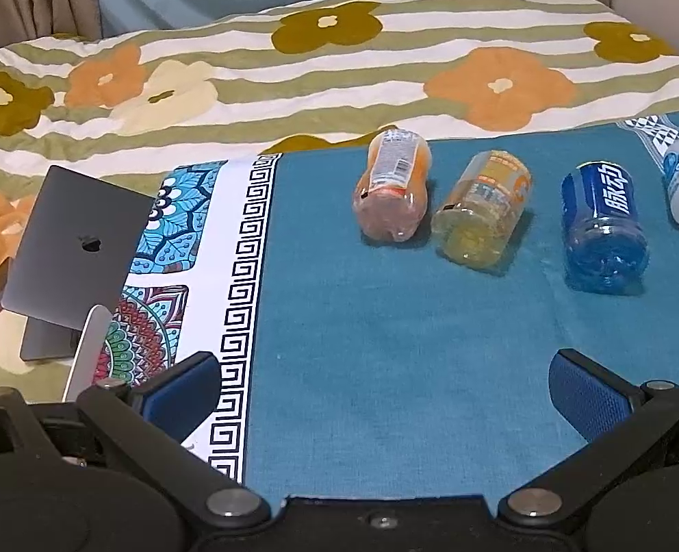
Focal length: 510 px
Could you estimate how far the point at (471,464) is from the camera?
The point at (471,464) lies at roughly 29.7 centimeters from the camera.
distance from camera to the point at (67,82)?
The camera's distance to the point at (67,82) comes out to 115.5 centimeters.
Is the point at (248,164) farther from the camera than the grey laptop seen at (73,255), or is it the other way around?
Between the point at (248,164) and the grey laptop seen at (73,255), the greater distance from the camera belongs to the grey laptop seen at (73,255).
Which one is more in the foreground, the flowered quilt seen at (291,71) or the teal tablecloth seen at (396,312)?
Comparing the flowered quilt seen at (291,71) and the teal tablecloth seen at (396,312), the smaller distance from the camera belongs to the teal tablecloth.
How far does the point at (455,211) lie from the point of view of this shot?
Judging by eye, the point at (455,211) is 36.3 centimeters from the camera.
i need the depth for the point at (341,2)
The depth of the point at (341,2) is 119.4 centimeters.
